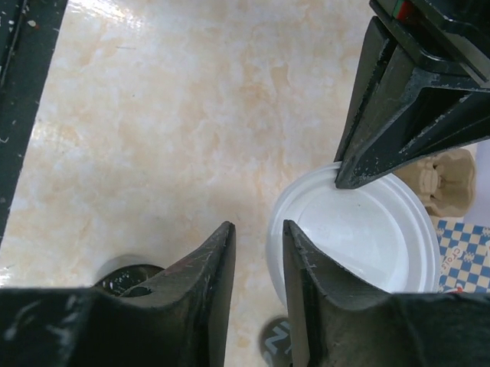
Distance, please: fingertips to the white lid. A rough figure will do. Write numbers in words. seven centimetres
